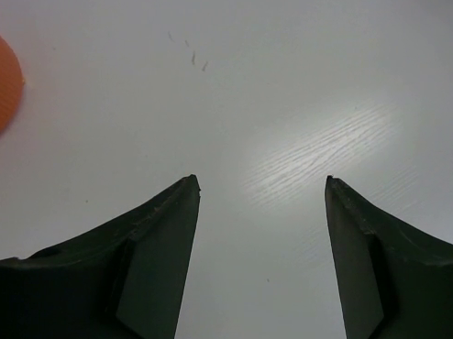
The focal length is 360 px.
whats the distance to the orange bowl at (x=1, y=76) from the gripper fingers
Report lengths in meters.
0.33 m.

